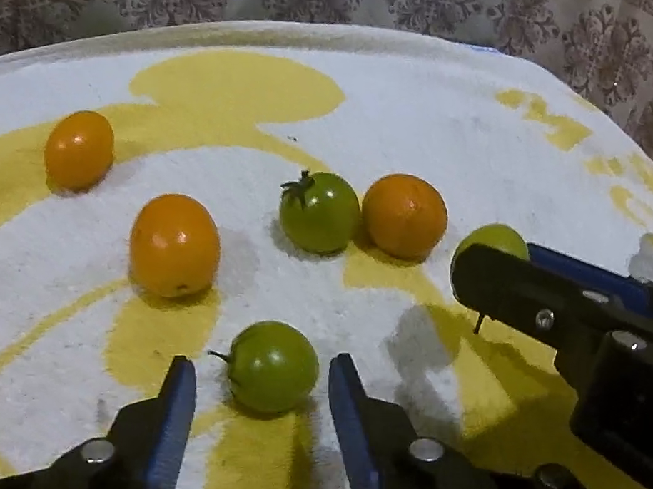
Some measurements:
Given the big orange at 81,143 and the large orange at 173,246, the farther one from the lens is the big orange.
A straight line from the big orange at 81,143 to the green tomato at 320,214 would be 12.0 cm long.
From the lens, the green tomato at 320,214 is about 18.0 cm away.
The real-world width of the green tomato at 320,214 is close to 3.5 cm.
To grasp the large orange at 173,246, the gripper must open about 3.4 cm.
